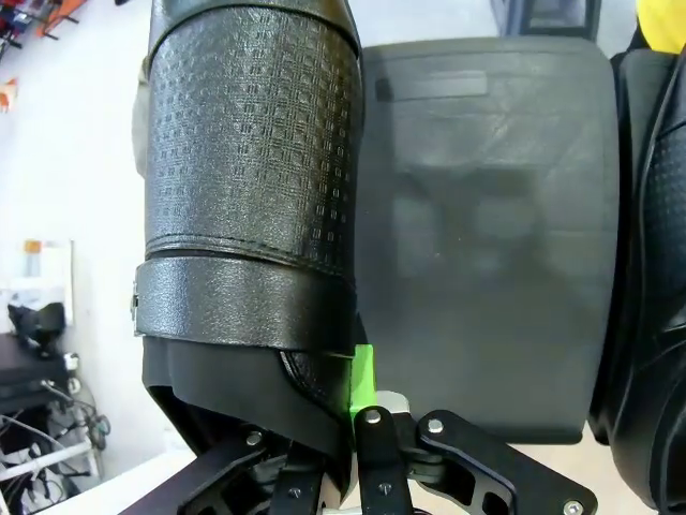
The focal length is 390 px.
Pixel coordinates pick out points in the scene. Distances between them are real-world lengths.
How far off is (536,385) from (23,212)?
324.8 cm

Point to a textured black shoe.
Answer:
(251, 216)

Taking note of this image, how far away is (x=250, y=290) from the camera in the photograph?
8.8cm

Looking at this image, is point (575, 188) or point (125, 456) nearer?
point (575, 188)

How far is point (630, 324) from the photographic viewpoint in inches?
6.74

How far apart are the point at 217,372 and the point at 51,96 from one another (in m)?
3.209

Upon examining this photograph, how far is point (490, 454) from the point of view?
0.273 ft

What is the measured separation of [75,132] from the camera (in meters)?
1.939

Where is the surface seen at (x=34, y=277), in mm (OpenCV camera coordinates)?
(-1908, 81, 1838)

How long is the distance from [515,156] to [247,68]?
0.509ft

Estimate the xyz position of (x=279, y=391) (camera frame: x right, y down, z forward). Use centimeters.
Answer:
(-1.6, 3.0, 8.9)

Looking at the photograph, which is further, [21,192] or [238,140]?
[21,192]

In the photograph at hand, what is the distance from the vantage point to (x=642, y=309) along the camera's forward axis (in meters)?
0.159

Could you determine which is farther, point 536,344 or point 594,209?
point 536,344

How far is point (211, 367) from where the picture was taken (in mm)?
85

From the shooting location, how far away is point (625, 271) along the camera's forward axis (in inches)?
7.30

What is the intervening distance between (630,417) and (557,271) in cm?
9.5

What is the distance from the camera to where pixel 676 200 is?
0.448 feet
